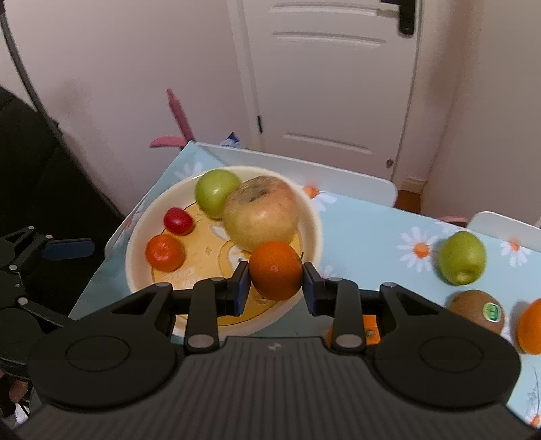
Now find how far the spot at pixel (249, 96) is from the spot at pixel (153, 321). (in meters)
1.326 metres

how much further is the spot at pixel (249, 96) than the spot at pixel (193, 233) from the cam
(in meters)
0.957 metres

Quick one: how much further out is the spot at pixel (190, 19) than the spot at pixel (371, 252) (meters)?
0.483 metres

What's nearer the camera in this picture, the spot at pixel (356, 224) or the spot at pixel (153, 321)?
the spot at pixel (153, 321)

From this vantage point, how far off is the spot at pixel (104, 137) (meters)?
0.605 metres

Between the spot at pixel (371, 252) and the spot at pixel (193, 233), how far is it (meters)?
0.194 metres

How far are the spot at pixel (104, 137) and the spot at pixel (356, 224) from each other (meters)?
0.717 metres

